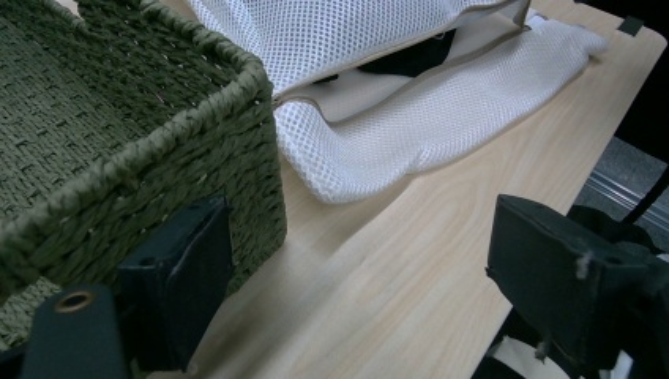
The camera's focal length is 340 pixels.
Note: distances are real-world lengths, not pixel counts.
> Length of the straight line joining point (480, 149) and point (16, 199)? A rough figure will do.
13 inches.
> Check if point (597, 259) is closer to camera than point (16, 199). (yes/no)
Yes.
> Camera distance of point (269, 41)? A rough figure will do.
10 inches.
> Is the distance from the camera to point (221, 256) greater than the distance to point (480, 149)? (yes/no)
No.
> Depth check: which is nearer the camera, point (635, 40) or point (314, 22)?
Point (314, 22).
